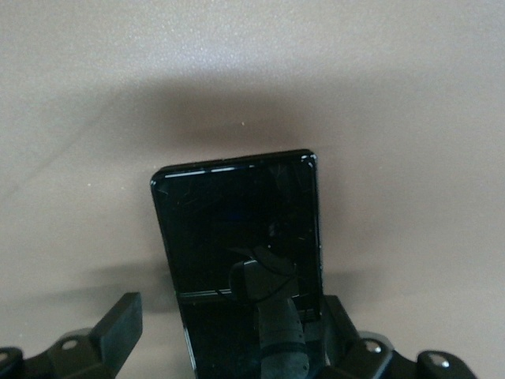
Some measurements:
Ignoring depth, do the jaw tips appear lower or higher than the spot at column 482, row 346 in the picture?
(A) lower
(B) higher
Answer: (B) higher
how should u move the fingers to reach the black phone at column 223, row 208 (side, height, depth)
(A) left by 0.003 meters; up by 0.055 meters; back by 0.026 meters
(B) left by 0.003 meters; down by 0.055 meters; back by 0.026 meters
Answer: (A) left by 0.003 meters; up by 0.055 meters; back by 0.026 meters
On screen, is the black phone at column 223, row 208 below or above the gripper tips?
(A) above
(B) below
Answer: (A) above
